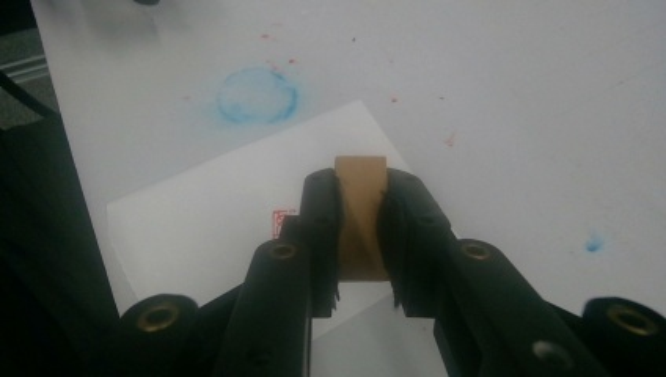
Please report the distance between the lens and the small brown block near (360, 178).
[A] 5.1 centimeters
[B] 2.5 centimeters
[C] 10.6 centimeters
C
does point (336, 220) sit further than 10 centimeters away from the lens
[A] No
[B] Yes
A
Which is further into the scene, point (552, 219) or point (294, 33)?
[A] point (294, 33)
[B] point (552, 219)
A
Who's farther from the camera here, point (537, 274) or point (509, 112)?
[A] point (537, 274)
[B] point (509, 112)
B
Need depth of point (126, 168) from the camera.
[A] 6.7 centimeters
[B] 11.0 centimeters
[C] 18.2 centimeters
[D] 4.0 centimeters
C
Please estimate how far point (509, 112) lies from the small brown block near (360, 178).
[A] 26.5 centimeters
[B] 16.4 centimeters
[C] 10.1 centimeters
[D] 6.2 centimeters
B
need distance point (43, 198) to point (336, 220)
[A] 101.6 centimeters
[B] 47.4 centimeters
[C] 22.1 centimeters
C
